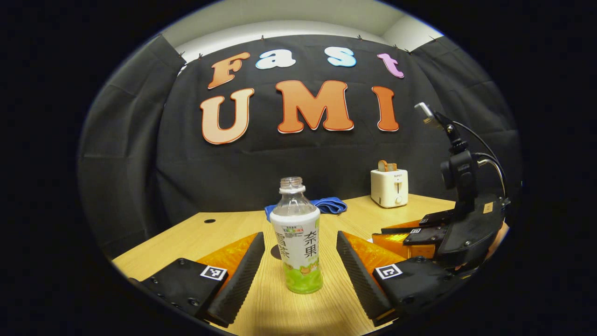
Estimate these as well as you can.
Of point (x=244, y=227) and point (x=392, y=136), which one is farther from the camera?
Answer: My answer is point (x=392, y=136).
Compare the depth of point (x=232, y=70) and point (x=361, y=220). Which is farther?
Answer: Point (x=232, y=70) is farther.
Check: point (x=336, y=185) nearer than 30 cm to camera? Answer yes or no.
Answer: no
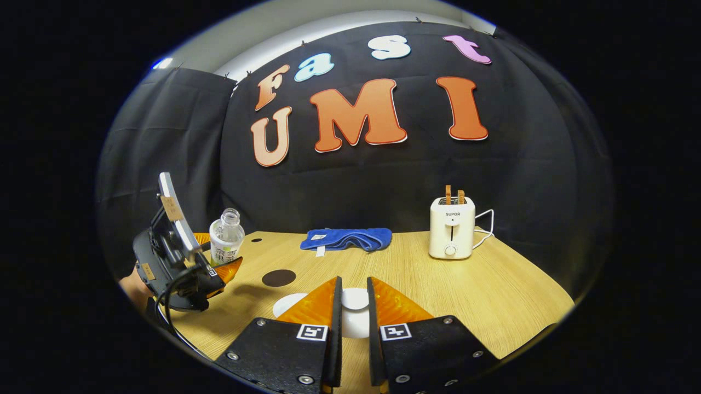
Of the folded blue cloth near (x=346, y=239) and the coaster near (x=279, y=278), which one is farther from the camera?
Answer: My answer is the folded blue cloth.
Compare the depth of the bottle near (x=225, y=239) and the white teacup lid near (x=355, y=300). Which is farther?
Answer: The bottle is farther.
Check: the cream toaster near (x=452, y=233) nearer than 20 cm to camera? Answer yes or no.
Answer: no
